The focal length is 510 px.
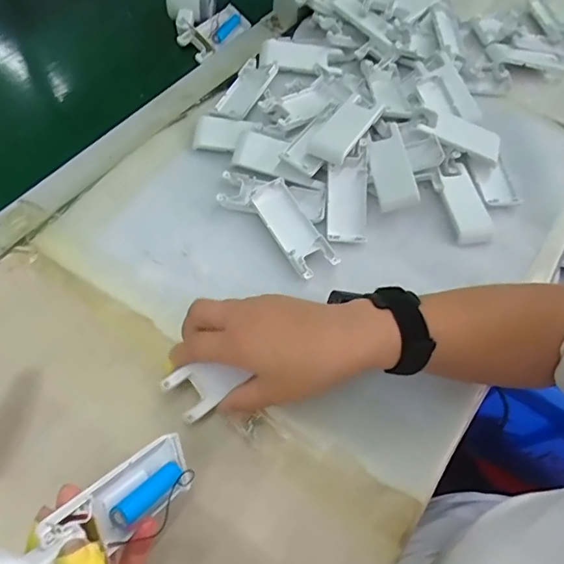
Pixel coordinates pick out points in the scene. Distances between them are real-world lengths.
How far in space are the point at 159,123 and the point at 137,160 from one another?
6.7cm

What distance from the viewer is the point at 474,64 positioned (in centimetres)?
59.3

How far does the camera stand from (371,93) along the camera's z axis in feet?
1.86

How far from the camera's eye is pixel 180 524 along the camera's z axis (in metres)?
0.36

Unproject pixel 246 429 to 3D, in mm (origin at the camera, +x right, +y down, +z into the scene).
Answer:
(-28, 115, 401)

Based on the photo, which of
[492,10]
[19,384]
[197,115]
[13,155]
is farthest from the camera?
[492,10]

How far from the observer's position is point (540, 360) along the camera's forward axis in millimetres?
368

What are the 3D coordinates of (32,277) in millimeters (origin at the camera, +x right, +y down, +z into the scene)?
(-212, -4, 437)

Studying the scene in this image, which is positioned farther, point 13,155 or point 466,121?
point 13,155

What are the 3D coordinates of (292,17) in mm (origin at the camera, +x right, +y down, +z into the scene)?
(12, -326, 631)

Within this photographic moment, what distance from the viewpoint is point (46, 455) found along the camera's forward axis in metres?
0.38

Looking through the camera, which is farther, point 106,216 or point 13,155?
point 13,155

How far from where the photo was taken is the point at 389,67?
0.58 meters

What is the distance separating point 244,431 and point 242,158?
10.42 inches

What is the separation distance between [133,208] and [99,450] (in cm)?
22.4

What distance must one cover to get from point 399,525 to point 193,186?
1.145 feet

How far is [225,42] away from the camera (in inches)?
24.03

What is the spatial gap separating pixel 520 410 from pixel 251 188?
377 mm

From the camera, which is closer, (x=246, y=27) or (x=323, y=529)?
(x=323, y=529)

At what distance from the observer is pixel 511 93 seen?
0.59 metres

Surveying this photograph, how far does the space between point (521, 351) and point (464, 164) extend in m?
0.24

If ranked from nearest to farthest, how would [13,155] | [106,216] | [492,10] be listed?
[106,216] < [13,155] < [492,10]

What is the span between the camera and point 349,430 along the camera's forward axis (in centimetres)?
40.4
